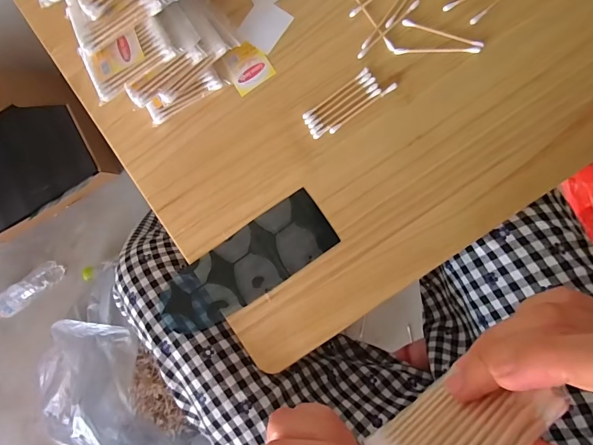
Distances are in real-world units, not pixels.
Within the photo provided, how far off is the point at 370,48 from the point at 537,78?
0.145m

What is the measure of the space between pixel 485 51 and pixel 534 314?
0.255 meters

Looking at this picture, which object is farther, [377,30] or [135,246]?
[135,246]

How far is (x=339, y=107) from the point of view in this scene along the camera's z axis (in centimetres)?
33.8

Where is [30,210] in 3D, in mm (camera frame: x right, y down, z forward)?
(-621, -29, 835)

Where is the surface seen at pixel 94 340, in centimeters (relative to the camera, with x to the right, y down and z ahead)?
(-38.5, 22.4, 70.3)

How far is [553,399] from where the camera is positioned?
16.2 centimetres

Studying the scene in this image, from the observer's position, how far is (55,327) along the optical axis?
2.270 ft

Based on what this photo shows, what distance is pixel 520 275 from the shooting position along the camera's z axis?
1.106ft

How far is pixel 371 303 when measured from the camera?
0.341 m

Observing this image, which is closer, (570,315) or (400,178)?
(570,315)

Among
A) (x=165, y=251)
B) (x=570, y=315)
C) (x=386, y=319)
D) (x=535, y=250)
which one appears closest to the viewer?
(x=570, y=315)

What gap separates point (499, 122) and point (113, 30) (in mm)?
329

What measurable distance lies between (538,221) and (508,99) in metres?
0.109

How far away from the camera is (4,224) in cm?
84.1

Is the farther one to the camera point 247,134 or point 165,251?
point 165,251

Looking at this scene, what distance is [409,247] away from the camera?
34.3 centimetres

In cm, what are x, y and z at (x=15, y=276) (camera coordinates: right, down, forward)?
(-69.6, 13.4, 89.0)

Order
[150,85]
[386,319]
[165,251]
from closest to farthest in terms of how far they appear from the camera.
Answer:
1. [150,85]
2. [165,251]
3. [386,319]

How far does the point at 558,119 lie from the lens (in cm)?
33.6

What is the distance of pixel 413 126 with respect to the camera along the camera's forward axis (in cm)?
33.8

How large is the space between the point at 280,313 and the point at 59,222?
79.1cm

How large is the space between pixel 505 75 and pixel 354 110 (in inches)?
5.19
